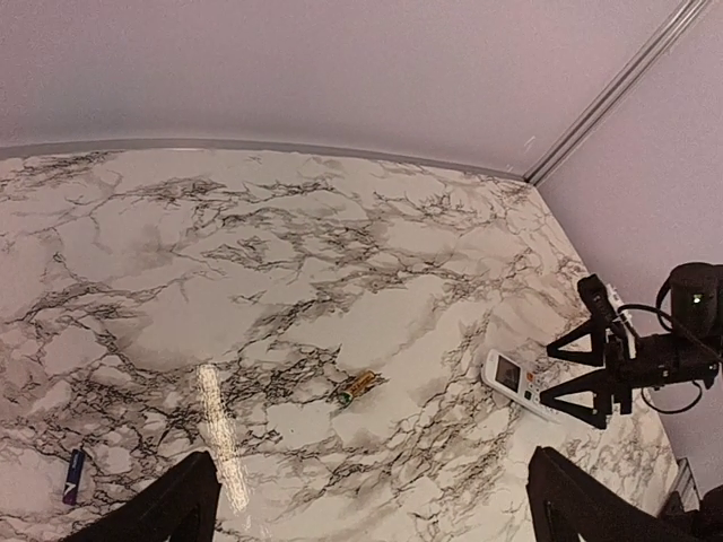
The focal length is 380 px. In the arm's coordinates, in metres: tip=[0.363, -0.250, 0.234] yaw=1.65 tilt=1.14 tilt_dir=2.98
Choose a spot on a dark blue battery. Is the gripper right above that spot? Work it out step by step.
Dark blue battery: at (79, 456)
Spot straight below the gripper: (244, 505)
Gap right in the picture ~ -0.133 m
Gap up in the picture ~ 0.009 m
Picture right, in the arm's axes = (cos(yaw), sin(yaw)) = (cos(1.65), sin(1.65)) = (-0.079, 0.997)
Picture up, in the arm's axes = (-sin(yaw), cos(yaw)) = (-0.997, -0.079)
Move = gap right * picture right + gap up * picture up = -0.133 * (-0.079, 0.997) + 0.009 * (-0.997, -0.079) = (0.002, -0.133) m
Target = tip + move = (0.363, -0.250) + (0.002, -0.133) = (0.365, -0.383) m
Distance to move = sqrt(0.002**2 + (-0.133)**2) = 0.133 m
Lined up (within 0.02 m)? 0.133 >= 0.02, so no
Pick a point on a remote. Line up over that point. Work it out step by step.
Remote: at (505, 375)
Spot straight below the gripper: (244, 505)
Gap right in the picture ~ 0.274 m
Gap up in the picture ~ 0.151 m
Picture right, in the arm's axes = (cos(yaw), sin(yaw)) = (cos(1.65), sin(1.65)) = (-0.079, 0.997)
Picture up, in the arm's axes = (-sin(yaw), cos(yaw)) = (-0.997, -0.079)
Move = gap right * picture right + gap up * picture up = 0.274 * (-0.079, 0.997) + 0.151 * (-0.997, -0.079) = (-0.172, 0.261) m
Target = tip + move = (0.363, -0.250) + (-0.172, 0.261) = (0.191, 0.011) m
Distance to move = sqrt((-0.172)**2 + 0.261**2) = 0.313 m
Lined up before moving (within 0.02 m)? 0.313 >= 0.02, so no
